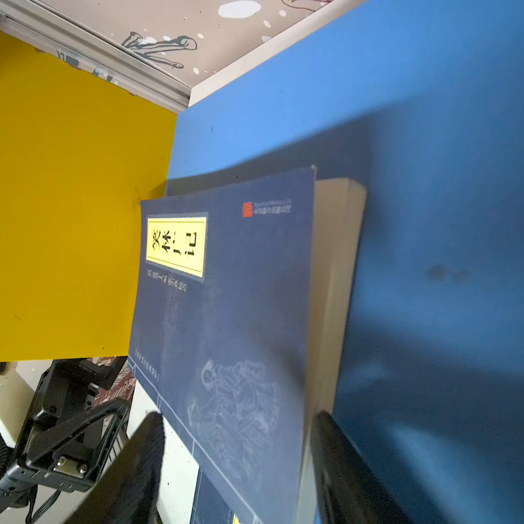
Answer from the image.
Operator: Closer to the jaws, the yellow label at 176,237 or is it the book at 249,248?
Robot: the book
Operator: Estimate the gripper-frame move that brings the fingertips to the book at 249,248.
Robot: right 0.6 cm, up 3.7 cm, forward 4.7 cm
